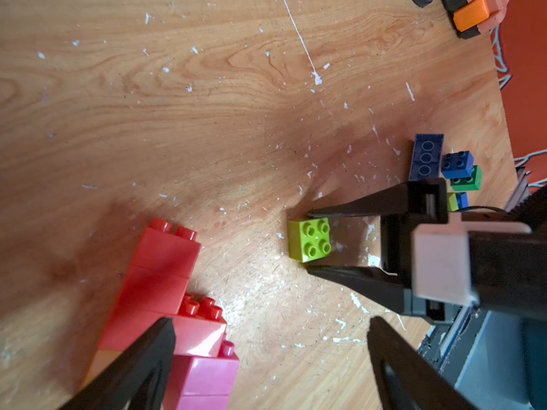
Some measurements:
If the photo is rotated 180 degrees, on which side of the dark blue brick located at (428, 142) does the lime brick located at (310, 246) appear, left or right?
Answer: right
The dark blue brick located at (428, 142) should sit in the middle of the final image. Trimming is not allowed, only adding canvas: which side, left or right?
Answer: right
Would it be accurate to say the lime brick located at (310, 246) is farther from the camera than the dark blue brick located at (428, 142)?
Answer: no
